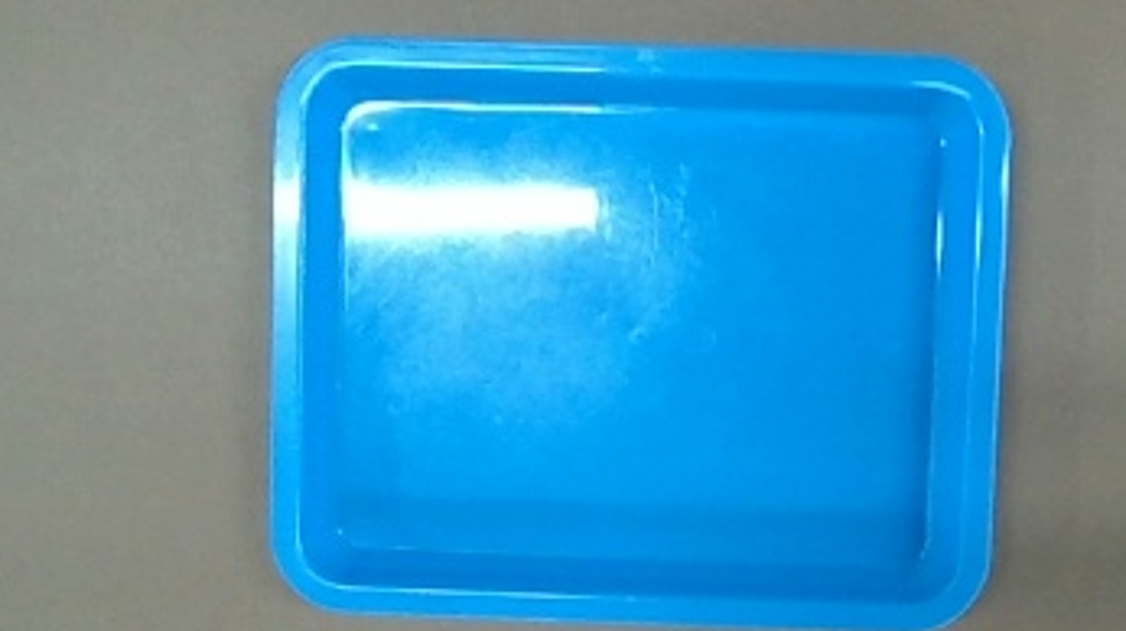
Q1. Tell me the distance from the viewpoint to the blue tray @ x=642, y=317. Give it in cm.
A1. Looks like 60.5 centimetres.

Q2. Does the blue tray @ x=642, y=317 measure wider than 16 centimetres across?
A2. yes

